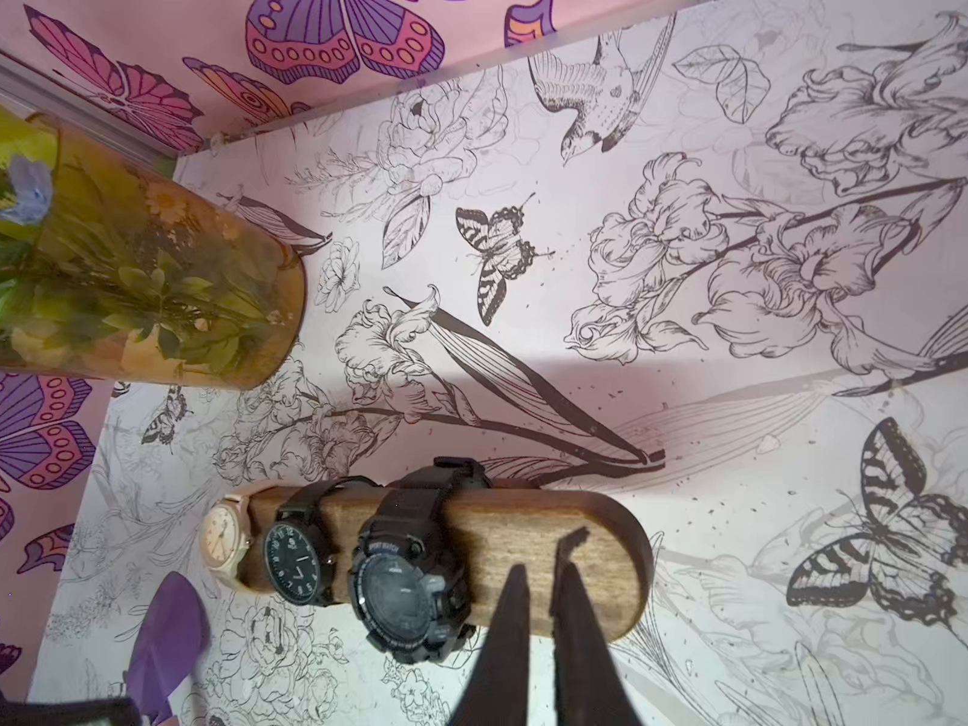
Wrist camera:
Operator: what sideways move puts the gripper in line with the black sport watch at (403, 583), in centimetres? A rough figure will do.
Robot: left 5cm
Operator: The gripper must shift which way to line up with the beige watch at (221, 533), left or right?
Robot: left
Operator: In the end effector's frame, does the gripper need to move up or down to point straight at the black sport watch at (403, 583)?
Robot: down
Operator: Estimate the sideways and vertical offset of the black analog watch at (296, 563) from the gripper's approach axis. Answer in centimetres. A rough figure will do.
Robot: left 12cm, down 9cm
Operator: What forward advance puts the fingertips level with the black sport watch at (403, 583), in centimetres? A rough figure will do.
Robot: 4cm
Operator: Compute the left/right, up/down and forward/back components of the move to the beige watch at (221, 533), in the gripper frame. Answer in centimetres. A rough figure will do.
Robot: left 17cm, down 9cm, forward 9cm
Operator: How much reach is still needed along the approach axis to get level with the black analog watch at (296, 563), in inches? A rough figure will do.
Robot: 3in
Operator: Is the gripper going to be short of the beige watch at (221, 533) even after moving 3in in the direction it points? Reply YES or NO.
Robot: YES
